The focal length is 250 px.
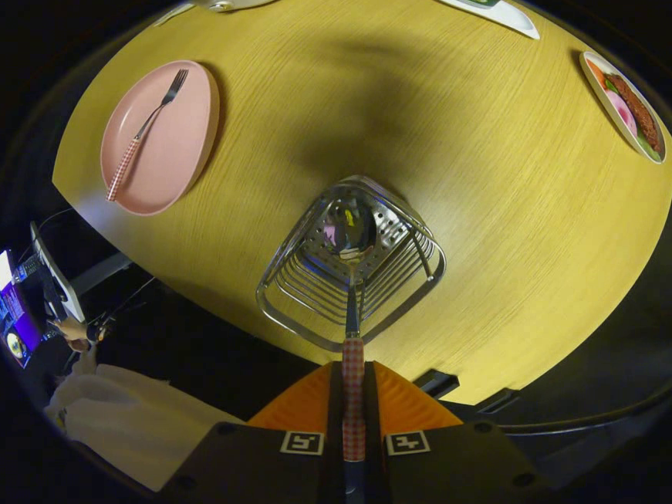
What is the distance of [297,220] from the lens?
0.22 m

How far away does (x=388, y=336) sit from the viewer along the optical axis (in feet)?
0.84

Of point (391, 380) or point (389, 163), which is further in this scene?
point (389, 163)

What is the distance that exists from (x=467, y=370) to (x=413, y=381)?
0.07 meters

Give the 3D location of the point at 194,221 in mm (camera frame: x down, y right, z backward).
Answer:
(-40, -151, -239)

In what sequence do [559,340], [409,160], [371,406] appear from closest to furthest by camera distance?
[371,406] → [409,160] → [559,340]

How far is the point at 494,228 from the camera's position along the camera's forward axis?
0.19 m

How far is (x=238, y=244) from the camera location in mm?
241

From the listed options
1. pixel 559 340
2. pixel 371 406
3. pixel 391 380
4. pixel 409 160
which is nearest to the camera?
pixel 371 406

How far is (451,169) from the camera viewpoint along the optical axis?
18.0cm

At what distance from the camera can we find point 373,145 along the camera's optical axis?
18.5cm

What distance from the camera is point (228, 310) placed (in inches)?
11.17

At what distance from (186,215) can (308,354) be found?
0.779 ft

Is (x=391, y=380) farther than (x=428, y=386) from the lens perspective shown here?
No

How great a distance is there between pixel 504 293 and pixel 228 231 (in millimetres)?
288

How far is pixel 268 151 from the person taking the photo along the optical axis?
0.20 m

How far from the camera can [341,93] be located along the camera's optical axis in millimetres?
171

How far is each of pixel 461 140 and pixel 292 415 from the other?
0.23 meters

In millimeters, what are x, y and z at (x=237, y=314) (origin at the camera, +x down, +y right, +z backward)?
(85, -122, -284)

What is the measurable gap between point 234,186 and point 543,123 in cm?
29.5

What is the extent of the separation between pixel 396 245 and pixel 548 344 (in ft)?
0.92

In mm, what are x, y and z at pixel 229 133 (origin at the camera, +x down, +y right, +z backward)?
(-128, -101, -197)
